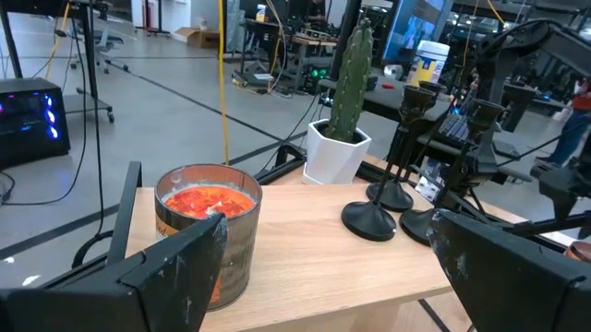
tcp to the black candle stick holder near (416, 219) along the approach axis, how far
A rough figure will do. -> approx. 23 cm
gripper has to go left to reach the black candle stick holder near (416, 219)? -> no
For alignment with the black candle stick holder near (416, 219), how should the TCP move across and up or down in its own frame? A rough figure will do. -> right by 14 cm, down by 13 cm
